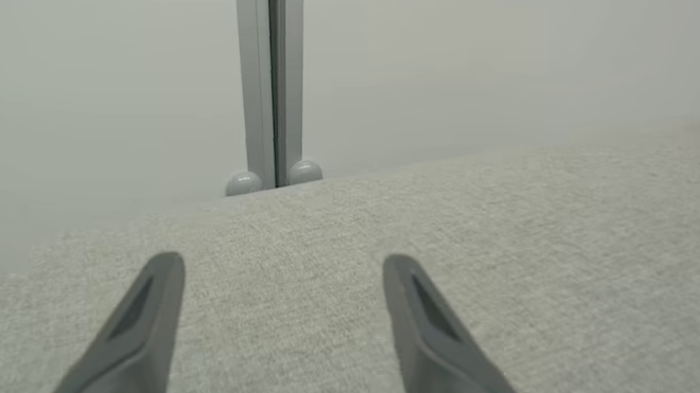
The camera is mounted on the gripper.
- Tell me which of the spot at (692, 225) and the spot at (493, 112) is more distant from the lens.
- the spot at (493, 112)
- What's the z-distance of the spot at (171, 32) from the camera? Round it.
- roughly 45 centimetres
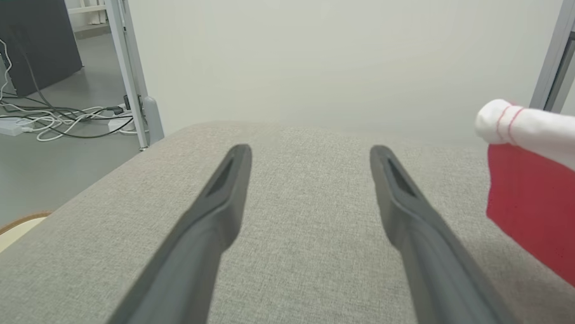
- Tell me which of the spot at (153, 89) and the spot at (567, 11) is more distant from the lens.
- the spot at (153, 89)
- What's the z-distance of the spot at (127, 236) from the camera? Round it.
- roughly 29 centimetres
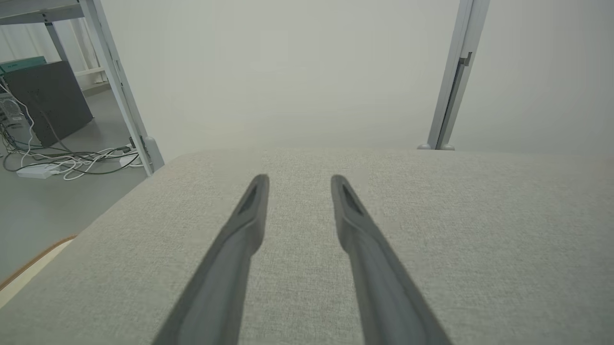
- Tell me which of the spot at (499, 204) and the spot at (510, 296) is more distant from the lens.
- the spot at (499, 204)
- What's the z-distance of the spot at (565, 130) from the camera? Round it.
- roughly 64 centimetres
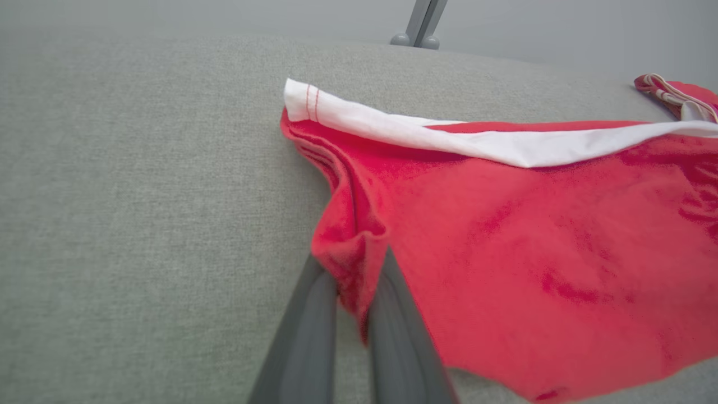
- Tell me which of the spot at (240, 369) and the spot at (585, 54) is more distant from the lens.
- the spot at (585, 54)
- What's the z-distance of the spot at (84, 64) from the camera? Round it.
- roughly 19 centimetres
